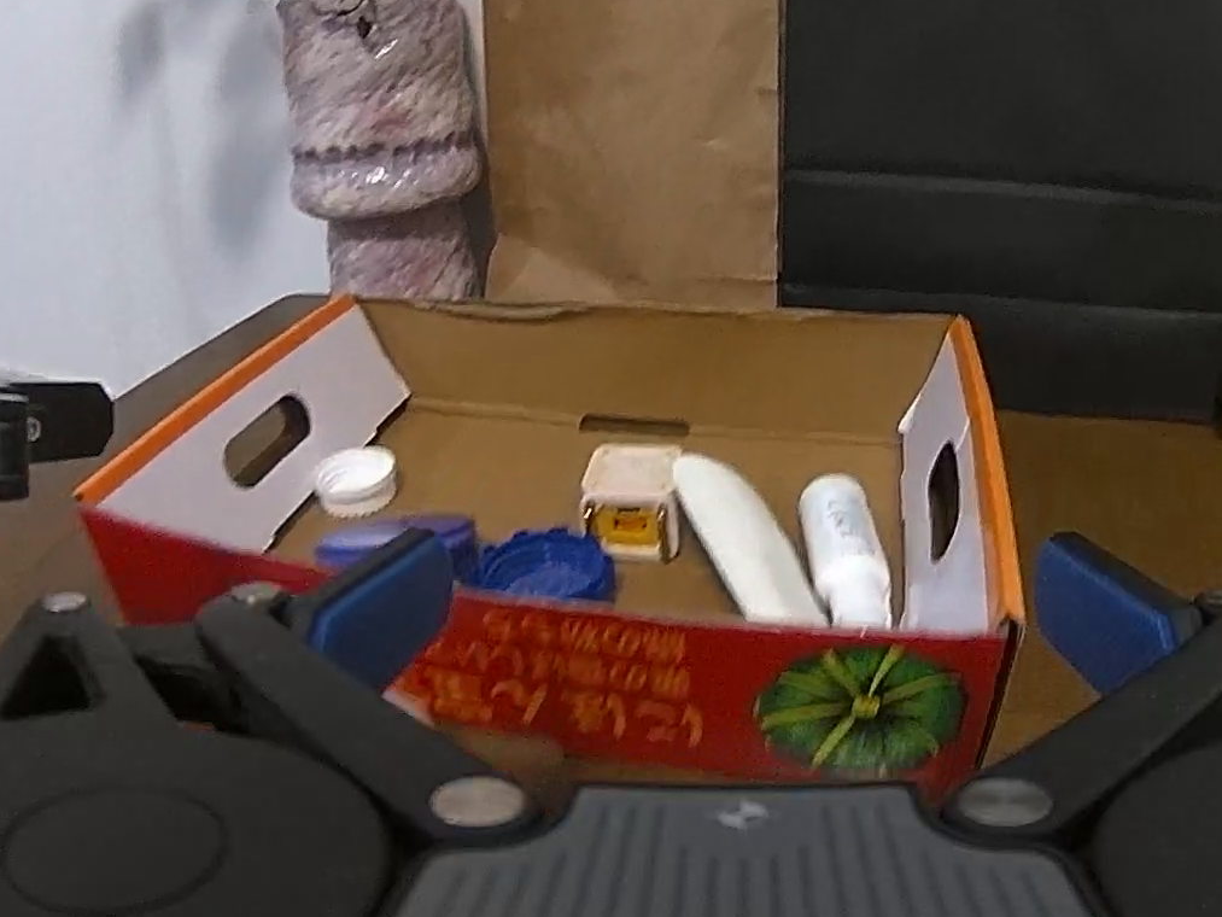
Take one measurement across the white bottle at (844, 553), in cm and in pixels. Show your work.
True span ~ 2.7 cm
Opposite edges: (810, 560), (881, 546)
Apparent span = sqrt((881 - 810)**2 + (560 - 546)**2) = 72 px
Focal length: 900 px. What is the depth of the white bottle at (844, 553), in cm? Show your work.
Depth = focal length * true span / apparent span = 900 * 2.7 / 72 = 33.8 cm
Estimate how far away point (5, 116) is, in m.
0.750
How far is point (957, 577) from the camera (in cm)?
28.1
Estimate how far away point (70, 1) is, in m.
0.677
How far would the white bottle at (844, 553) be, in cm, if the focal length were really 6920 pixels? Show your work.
Depth = focal length * true span / apparent span = 6920 * 2.7 / 72 = 259.5 cm
